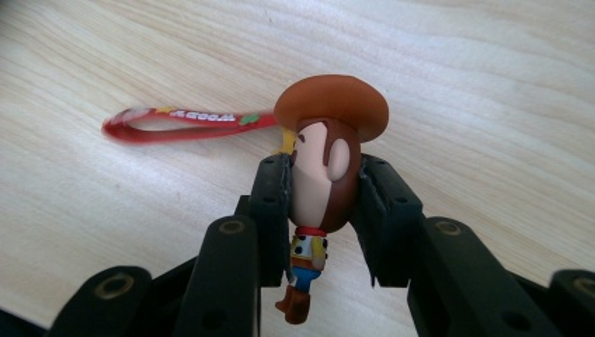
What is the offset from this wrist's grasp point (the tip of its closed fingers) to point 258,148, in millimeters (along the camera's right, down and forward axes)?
(-30, -18, 58)

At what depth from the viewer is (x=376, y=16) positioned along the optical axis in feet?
0.541

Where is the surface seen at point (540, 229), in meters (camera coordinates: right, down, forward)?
(0.139, 0.035, 0.172)

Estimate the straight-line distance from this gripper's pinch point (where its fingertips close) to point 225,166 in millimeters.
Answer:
76

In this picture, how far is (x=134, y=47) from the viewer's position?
16.6cm

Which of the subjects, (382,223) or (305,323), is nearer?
(382,223)

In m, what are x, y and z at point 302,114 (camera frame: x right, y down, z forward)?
(0.002, -0.018, 0.102)

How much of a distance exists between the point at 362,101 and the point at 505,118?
122 mm

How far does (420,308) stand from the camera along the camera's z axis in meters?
0.070

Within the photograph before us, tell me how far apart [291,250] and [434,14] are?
15.2cm

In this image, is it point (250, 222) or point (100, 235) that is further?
point (100, 235)

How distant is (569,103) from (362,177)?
0.508ft

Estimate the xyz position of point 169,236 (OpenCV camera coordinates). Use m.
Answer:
(-0.073, 0.039, 0.173)

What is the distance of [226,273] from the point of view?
0.058m

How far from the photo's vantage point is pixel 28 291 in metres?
0.175

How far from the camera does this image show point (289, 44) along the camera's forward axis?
6.54 inches

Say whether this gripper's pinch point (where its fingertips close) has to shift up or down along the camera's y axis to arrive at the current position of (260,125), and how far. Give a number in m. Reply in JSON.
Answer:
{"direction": "up", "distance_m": 0.030}

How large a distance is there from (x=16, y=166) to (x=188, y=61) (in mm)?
115

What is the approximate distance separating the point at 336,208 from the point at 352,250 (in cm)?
9.0

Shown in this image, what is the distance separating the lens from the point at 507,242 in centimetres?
17.3

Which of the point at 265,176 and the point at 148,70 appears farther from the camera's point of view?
the point at 148,70

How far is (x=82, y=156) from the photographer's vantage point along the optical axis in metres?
0.170

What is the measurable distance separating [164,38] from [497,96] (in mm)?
186

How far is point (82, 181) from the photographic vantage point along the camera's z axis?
0.171 m

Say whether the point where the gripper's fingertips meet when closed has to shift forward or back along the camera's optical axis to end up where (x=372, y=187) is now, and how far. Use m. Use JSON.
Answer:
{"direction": "back", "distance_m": 0.025}
